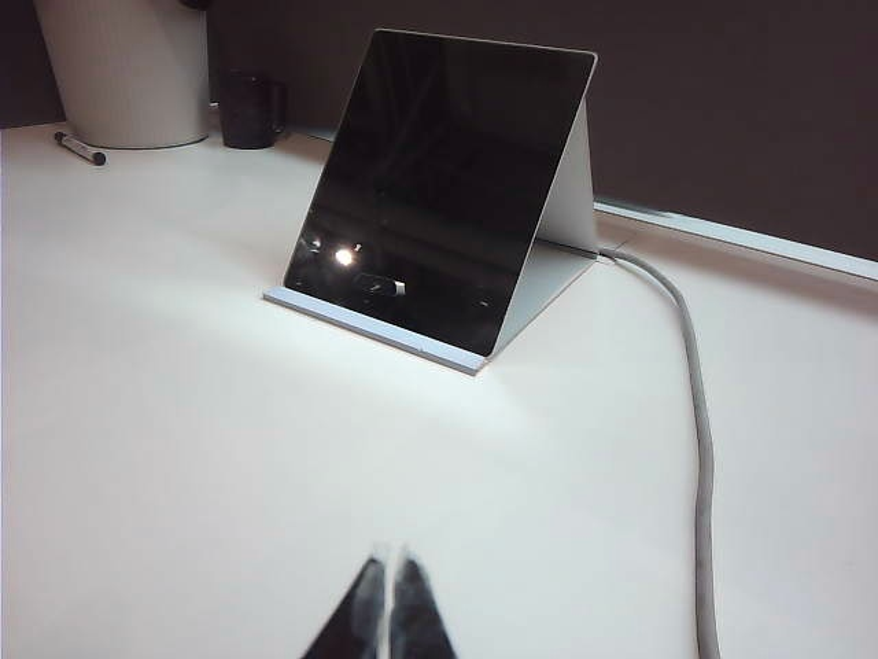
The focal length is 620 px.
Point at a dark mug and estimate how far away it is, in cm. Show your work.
Location: (251, 107)
Endpoints: (252, 73), (252, 148)
Size in pixels = 148 - 73 = 75 px
True size ≈ 10.1 cm
Distance = focal length * true size / size in pixels = 620 * 10.1 / 75 = 83.5 cm
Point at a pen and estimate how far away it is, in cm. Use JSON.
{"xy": [80, 150], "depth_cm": 79.7}
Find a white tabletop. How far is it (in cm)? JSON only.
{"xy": [179, 427], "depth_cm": 35.9}
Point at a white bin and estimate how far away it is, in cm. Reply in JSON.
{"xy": [125, 72], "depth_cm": 79.2}
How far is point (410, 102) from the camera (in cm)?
49.4
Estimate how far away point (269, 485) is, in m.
0.33
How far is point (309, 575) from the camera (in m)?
0.28
